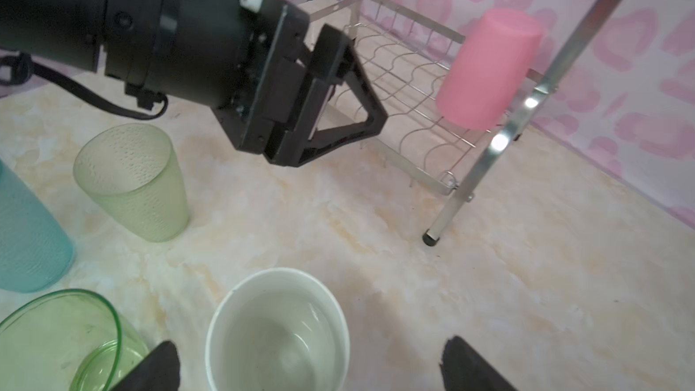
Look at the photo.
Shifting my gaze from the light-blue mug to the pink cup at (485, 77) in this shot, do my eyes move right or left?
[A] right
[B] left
A
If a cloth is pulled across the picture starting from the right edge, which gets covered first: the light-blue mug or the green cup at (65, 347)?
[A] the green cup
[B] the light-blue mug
B
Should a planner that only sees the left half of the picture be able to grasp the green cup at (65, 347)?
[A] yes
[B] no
A
